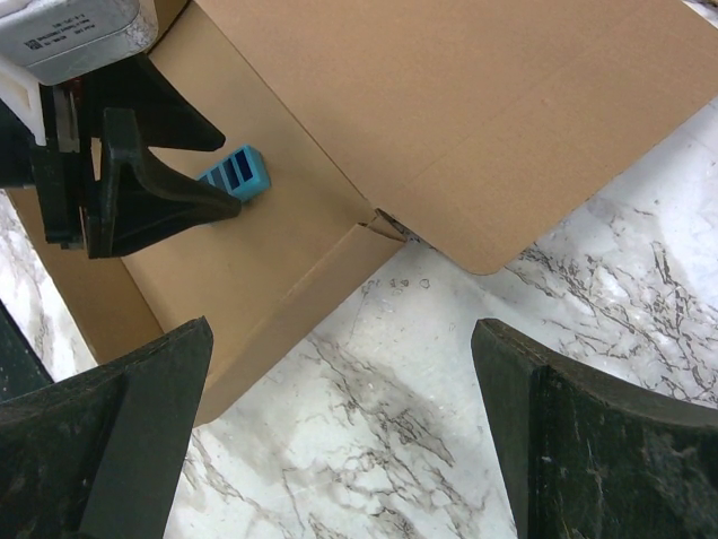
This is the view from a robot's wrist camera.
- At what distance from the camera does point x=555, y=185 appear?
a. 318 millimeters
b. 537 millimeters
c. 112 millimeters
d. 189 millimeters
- d
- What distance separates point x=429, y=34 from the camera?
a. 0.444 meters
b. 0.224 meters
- b
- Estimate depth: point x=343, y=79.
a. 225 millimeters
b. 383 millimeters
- a
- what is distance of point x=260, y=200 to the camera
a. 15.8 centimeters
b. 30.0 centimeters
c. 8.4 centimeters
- b
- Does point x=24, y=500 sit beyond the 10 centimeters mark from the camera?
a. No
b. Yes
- a
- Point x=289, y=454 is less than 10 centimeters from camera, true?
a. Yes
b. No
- b
